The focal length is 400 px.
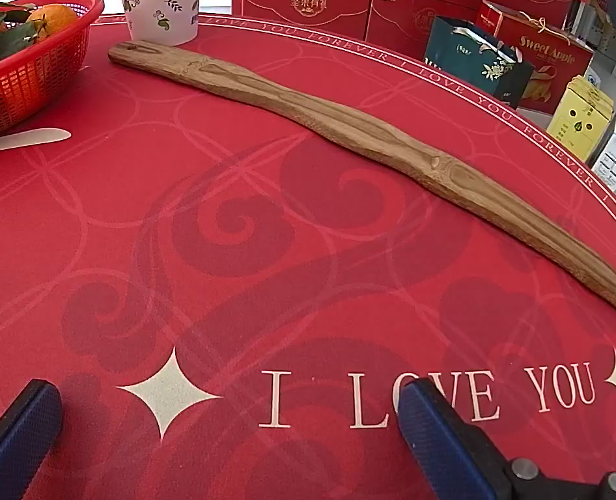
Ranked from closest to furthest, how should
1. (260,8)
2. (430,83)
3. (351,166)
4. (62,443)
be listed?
(62,443) → (351,166) → (430,83) → (260,8)

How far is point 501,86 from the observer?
924 mm

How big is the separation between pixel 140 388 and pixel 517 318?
141mm

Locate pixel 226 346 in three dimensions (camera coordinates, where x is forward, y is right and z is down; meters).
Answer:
(0.119, -0.025, 0.030)

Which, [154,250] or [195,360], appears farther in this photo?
[154,250]

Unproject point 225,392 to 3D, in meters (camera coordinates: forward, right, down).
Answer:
(0.110, -0.023, 0.042)

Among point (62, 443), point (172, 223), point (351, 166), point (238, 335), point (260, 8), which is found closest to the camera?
point (62, 443)

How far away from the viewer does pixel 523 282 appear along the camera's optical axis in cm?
15.7

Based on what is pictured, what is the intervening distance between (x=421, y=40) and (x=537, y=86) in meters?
0.463

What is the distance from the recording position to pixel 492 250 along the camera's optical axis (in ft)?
0.542

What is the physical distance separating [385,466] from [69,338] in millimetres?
107

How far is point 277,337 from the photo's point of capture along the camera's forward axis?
12.4 centimetres

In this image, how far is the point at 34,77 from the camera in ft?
0.510

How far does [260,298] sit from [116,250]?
0.185ft

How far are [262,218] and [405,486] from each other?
10.8cm

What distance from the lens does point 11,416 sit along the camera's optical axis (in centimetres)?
7.0

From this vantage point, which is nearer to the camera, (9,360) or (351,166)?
(9,360)

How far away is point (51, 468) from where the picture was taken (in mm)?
84

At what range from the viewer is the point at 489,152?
0.711 feet

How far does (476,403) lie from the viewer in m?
0.120

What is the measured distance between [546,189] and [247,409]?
206 millimetres

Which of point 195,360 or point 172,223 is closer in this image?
point 195,360

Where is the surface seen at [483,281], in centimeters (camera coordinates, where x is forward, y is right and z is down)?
(15.3, 7.3, 1.2)
